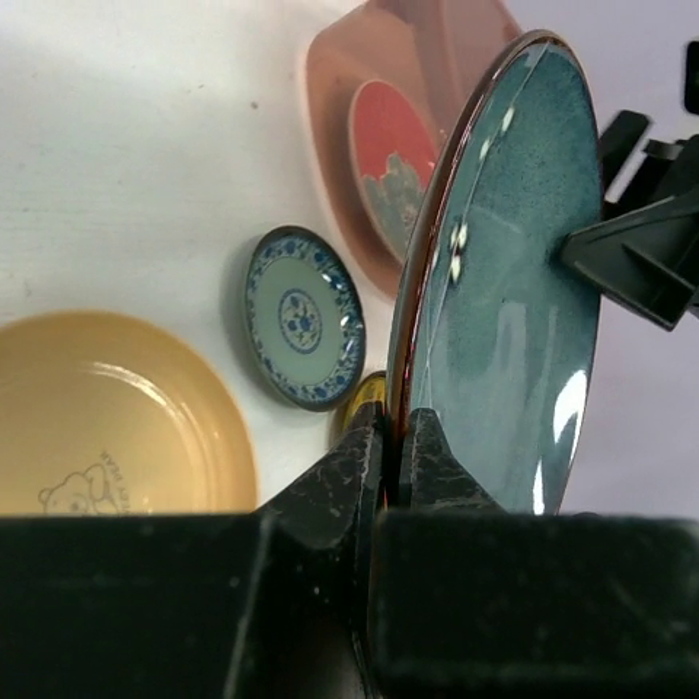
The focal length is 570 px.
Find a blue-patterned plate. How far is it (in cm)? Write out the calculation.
Position in the image: (306, 326)
Endpoints: (281, 227), (327, 409)
Size in pixels = √((327 - 281)² + (409 - 227)²) = 188 px
Physical size ≈ 14.9 cm
Distance from the camera = focal length × physical size / size in pixels = 570 × 14.9 / 188 = 45.2 cm
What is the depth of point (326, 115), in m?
0.532
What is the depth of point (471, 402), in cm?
20.0
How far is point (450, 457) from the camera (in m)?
0.104
